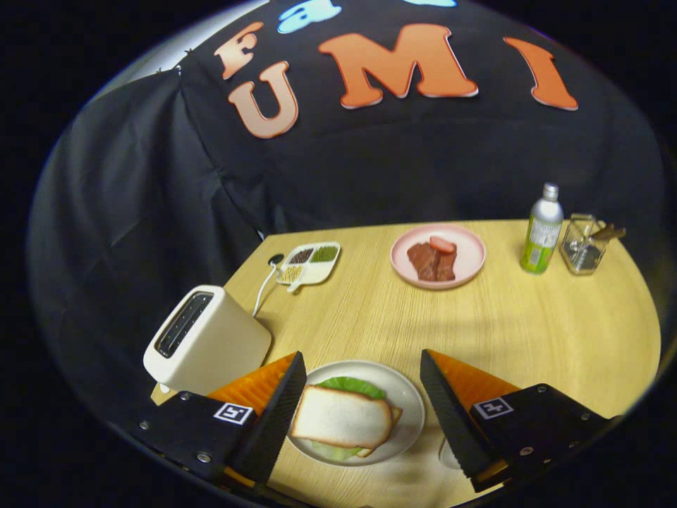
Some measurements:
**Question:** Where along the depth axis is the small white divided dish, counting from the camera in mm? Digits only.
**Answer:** 594

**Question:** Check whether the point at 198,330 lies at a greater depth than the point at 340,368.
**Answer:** No.

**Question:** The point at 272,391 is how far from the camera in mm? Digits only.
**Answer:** 91

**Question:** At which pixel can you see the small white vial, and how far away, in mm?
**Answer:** Not in this picture.

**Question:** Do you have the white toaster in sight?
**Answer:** Yes.

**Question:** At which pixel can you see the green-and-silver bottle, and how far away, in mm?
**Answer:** 542,230, 276 millimetres

